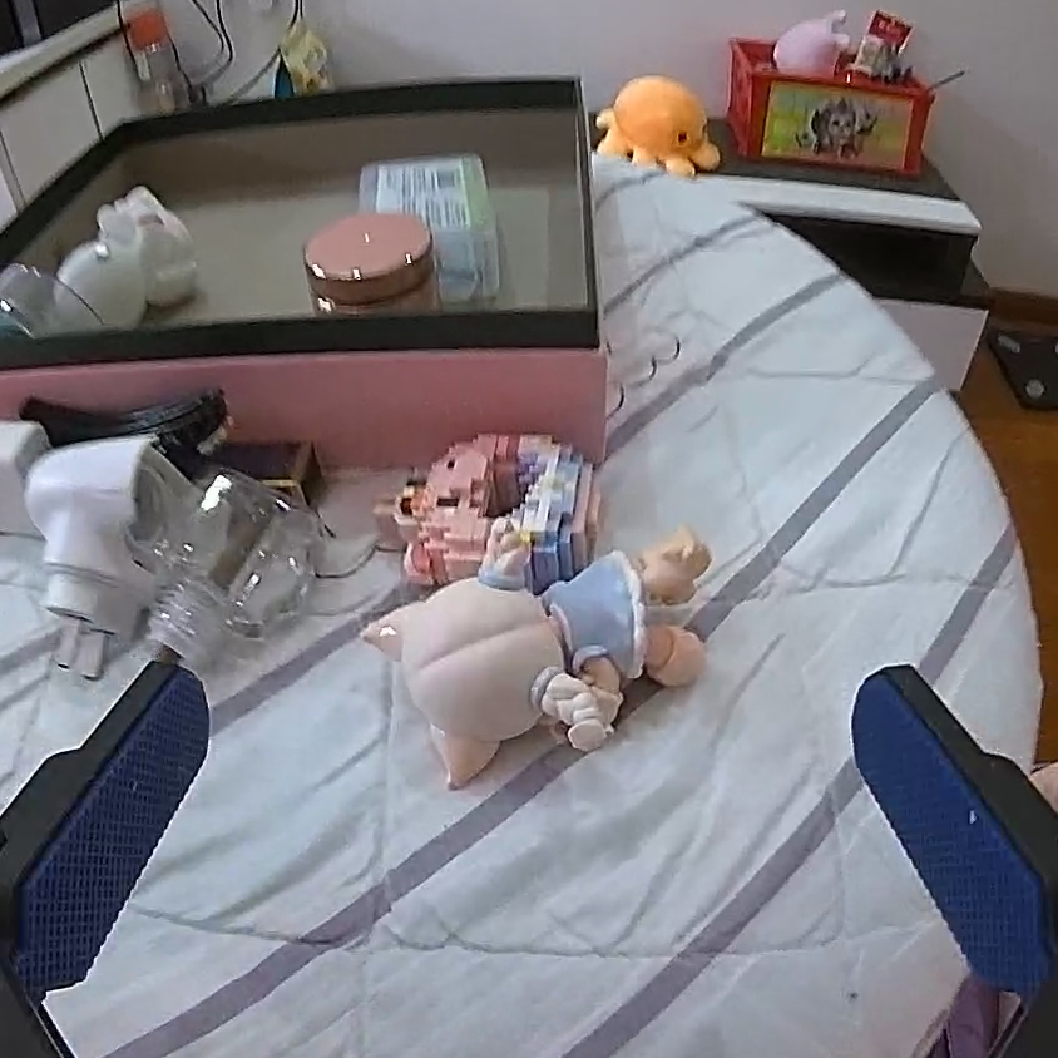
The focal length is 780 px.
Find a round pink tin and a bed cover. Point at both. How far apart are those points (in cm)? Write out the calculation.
Round pink tin: at (371, 261), depth ≈ 24.5 cm
Bed cover: at (666, 913), depth ≈ 14.7 cm
Gap in the image plane ≈ 18.4 cm
Depth gap = 24.5 - 14.7 = 9.8 cm
Distance = sqrt(gap in the image plane^2 + depth gap^2) = sqrt(18.4^2 + 9.8^2) = 20.8 cm
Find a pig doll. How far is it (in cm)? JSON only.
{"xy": [540, 643], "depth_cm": 17.2}
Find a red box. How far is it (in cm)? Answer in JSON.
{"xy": [835, 123], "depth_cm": 111.0}
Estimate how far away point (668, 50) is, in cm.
125.2
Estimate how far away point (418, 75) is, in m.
1.319
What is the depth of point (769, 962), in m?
0.136
